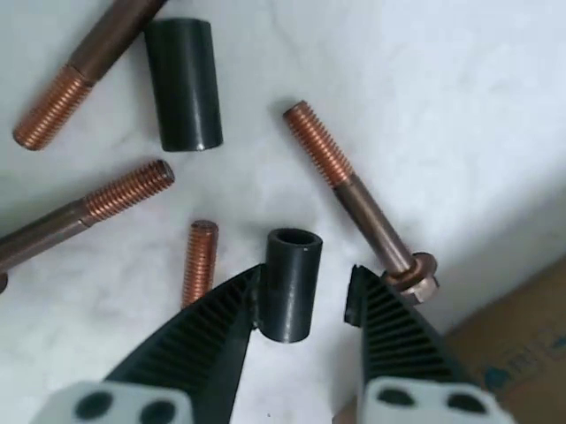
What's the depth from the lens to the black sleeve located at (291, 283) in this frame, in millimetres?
122 millimetres.
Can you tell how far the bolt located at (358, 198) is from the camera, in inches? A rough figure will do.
The camera is 5 inches from the bolt located at (358, 198).
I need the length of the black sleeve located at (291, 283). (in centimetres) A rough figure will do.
I make the black sleeve located at (291, 283) about 4 centimetres.
